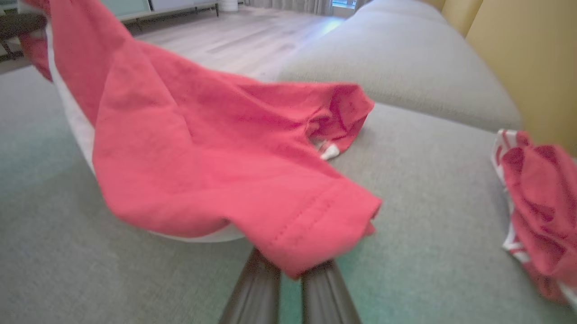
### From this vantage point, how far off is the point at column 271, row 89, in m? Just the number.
0.185

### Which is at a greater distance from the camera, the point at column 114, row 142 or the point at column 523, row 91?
point at column 523, row 91

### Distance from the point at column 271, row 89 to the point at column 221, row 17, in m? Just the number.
3.044

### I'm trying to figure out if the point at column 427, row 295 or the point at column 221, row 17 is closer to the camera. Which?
point at column 427, row 295

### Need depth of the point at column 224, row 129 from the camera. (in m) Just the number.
0.172

